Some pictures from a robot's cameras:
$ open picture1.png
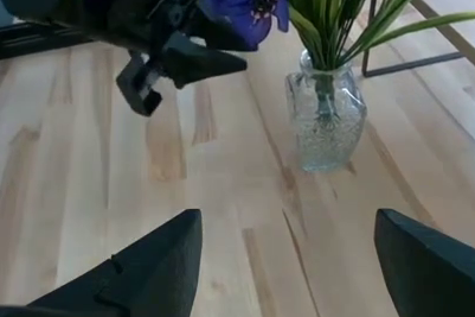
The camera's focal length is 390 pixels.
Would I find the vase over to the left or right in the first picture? right
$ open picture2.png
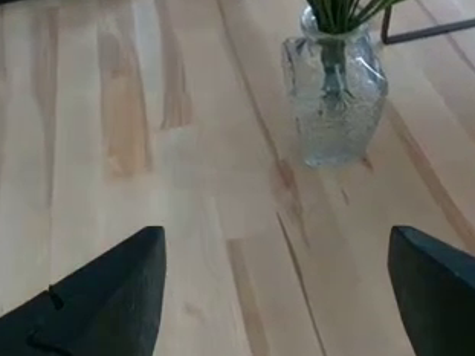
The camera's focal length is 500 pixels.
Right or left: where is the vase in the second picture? right
